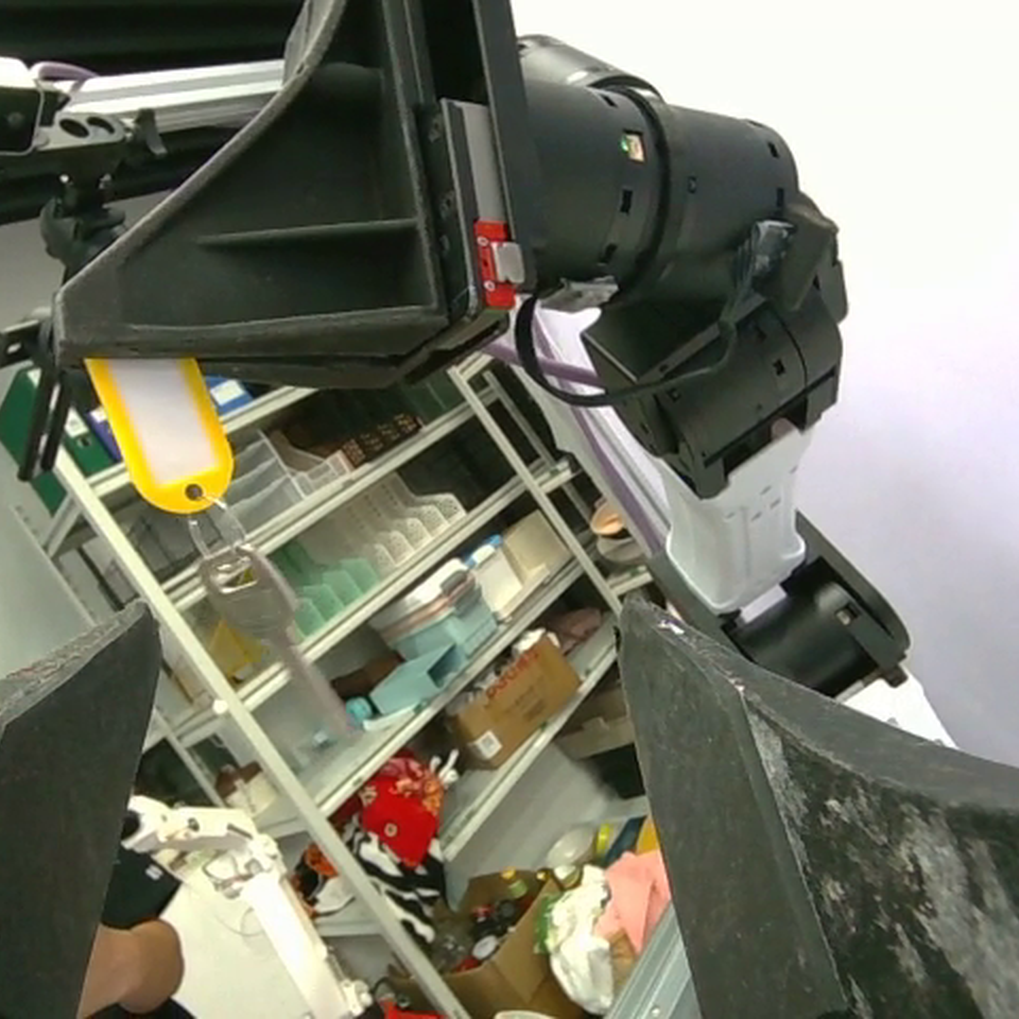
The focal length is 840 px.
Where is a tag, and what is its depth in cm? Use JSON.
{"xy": [162, 432], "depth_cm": 17.1}
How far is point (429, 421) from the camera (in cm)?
274.2
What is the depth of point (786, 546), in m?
0.431
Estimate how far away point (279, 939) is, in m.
0.959
